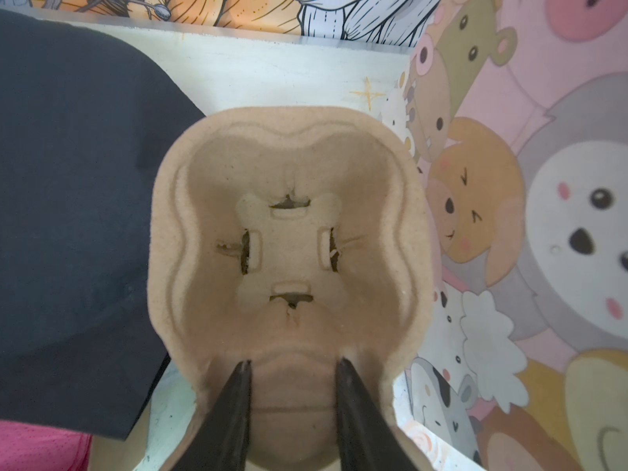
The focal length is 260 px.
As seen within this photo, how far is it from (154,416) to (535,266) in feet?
0.690

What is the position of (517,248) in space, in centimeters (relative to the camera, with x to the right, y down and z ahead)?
(7.3, 0.4, 10.1)

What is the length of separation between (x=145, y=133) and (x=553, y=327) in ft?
0.663

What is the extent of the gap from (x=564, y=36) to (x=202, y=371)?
148mm

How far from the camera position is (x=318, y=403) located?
0.091 meters

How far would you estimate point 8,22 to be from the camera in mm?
133

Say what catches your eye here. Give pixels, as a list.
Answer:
- top pulp carrier [291,244]

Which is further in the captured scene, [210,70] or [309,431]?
[210,70]

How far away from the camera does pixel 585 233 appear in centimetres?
8.1

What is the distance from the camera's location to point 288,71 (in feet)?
0.807

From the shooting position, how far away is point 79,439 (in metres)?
0.127

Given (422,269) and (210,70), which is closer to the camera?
(422,269)

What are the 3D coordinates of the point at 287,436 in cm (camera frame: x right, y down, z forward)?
(-0.9, 6.2, 8.9)

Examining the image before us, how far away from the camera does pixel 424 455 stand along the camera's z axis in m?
0.077

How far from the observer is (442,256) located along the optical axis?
143 mm

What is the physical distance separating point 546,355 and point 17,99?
0.269 m

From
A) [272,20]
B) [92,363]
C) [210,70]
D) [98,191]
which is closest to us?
[92,363]

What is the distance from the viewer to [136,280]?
0.141 metres
